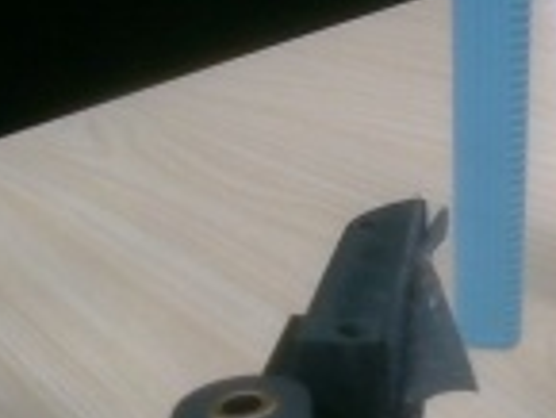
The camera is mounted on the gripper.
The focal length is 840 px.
**Question:** So how far away from us is the toothbrush at (496, 74) in this picture? Reply in plain English.
**Answer:** The photo places the toothbrush at (496, 74) at a depth of 124 millimeters.

**Question:** In terms of depth, which comes first from the camera: the spot at (170, 393) or the spot at (278, 270)? Reply in plain English.
**Answer:** Checking the spot at (170, 393) against the spot at (278, 270), the one with less depth is the spot at (170, 393).

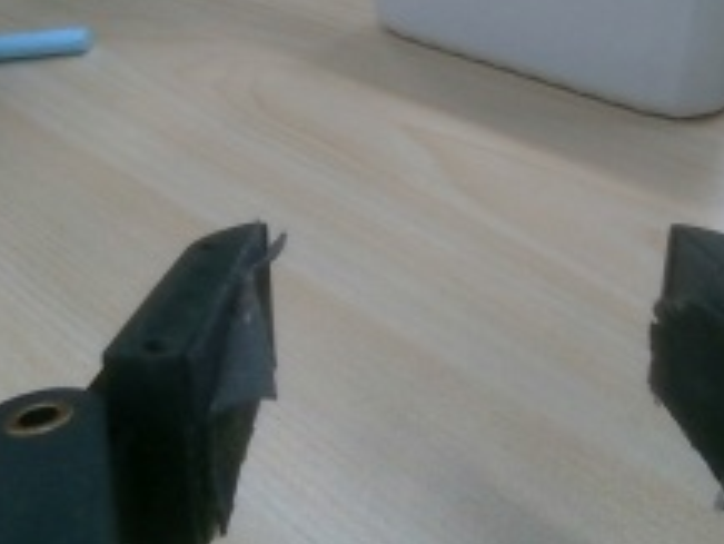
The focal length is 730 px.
**Question:** So how far away from us is the toothbrush at (1, 45) in this picture? Reply in plain English.
**Answer:** The photo places the toothbrush at (1, 45) at a depth of 291 millimeters.

**Question:** In terms of depth, which comes first from the camera: the spot at (518, 432) or the spot at (325, 131)? Reply in plain English.
**Answer:** Checking the spot at (518, 432) against the spot at (325, 131), the one with less depth is the spot at (518, 432).

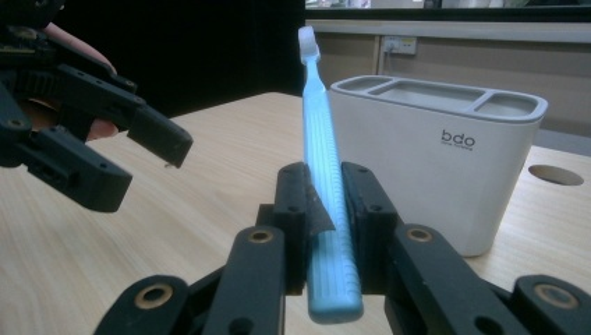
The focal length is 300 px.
**Question:** So how far away from us is the spot at (17, 77) in this picture? Reply in plain English.
**Answer:** The photo places the spot at (17, 77) at a depth of 161 millimeters.

**Question:** In terms of depth, which comes first from the camera: the spot at (48, 284) or the spot at (325, 225)? Reply in plain English.
**Answer:** Checking the spot at (48, 284) against the spot at (325, 225), the one with less depth is the spot at (325, 225).

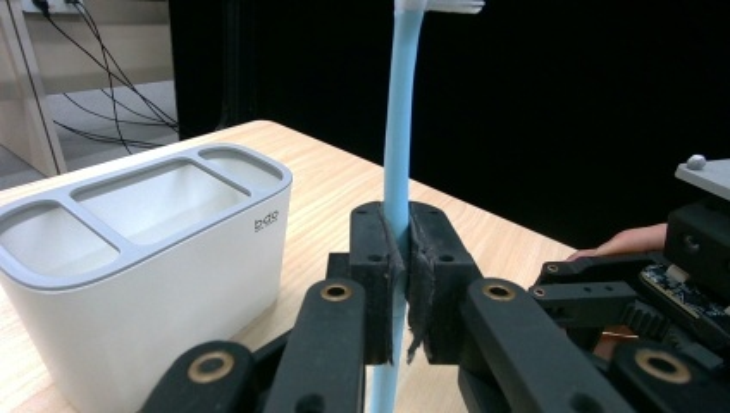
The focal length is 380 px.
**Question:** So how far away from us is the holder at (147, 250) in this picture? Reply in plain English.
**Answer:** The photo places the holder at (147, 250) at a depth of 168 millimeters.

**Question:** In terms of depth, which comes first from the camera: the toothbrush handle at (396, 129) or the spot at (212, 291)? Reply in plain English.
**Answer:** Checking the toothbrush handle at (396, 129) against the spot at (212, 291), the one with less depth is the toothbrush handle at (396, 129).

